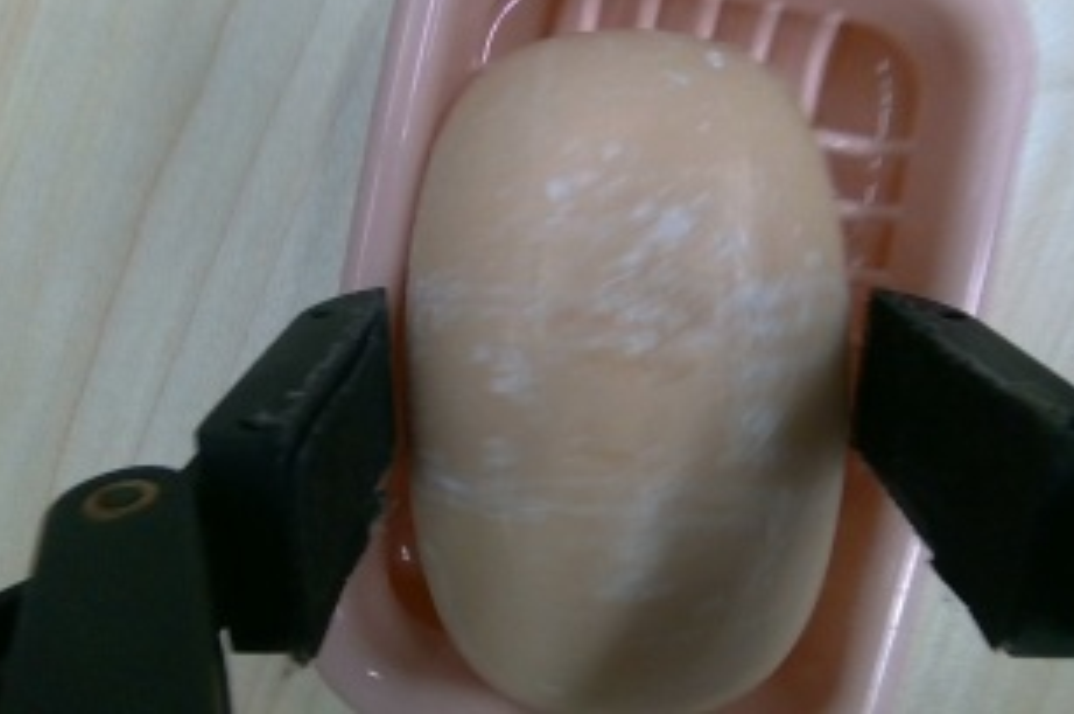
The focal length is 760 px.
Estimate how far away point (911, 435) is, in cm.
8.4
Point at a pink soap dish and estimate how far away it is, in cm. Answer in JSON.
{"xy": [862, 1], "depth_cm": 10.6}
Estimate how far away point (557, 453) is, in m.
0.08
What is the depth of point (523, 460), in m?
0.08
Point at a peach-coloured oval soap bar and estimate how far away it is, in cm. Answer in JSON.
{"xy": [627, 292], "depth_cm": 7.7}
